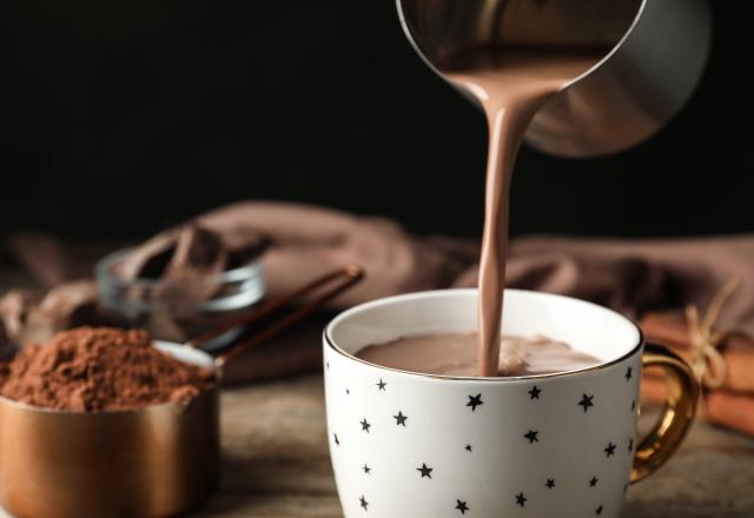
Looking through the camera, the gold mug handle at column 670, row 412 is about 48.8 centimetres away.
